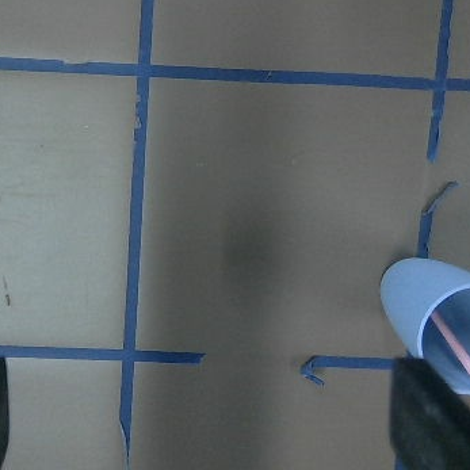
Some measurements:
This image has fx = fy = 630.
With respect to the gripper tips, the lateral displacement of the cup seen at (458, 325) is 24 cm to the right.
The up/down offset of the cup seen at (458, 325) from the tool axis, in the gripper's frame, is 12 cm down.
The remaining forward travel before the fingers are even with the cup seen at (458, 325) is 33 cm.
